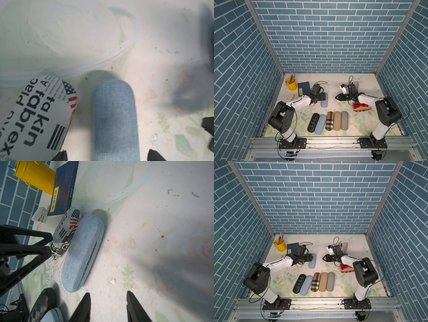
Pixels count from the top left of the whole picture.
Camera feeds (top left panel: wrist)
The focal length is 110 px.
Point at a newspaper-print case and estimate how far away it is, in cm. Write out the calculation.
Position in the image: (30, 121)
Edge pixels: (4, 123), (61, 146)
Apparent size = √((61 − 4)² + (146 − 123)²) = 61 px
True size ≈ 5.8 cm
Depth = focal length × true size / apparent size = 110 × 5.8 / 61 = 10.5 cm
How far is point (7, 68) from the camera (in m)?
0.139
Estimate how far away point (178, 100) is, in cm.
22.2
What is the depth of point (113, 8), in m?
0.202
